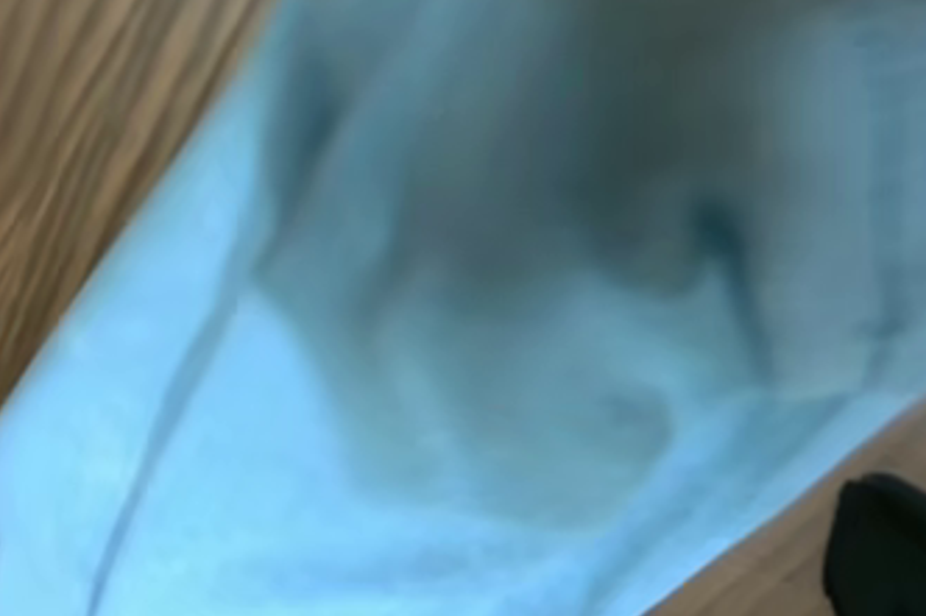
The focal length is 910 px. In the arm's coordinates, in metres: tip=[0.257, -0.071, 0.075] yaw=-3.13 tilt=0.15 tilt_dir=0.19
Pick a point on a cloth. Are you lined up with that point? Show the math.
Cloth: at (698, 132)
Spot straight below the gripper: (454, 287)
Gap right in the image ≈ 0.030 m
Gap up in the image ≈ 0.031 m
Image right, in the arm's axes = (cos(yaw), sin(yaw)) = (cos(-3.13), sin(-3.13)) = (-1.000, -0.012)
Image up, in the arm's axes = (-sin(yaw), cos(yaw)) = (0.012, -1.000)
Move = gap right * image right + gap up * image up = 0.030 * (-1.000, -0.012) + 0.031 * (0.012, -1.000) = (-0.030, -0.031) m
Target = tip + move = (0.257, -0.071) + (-0.030, -0.031) = (0.227, -0.102) m
Distance to move = sqrt((-0.030)^2 + (-0.031)^2) = 0.043 m
Lined up (within 0.02 m)? 0.043 >= 0.02, so no
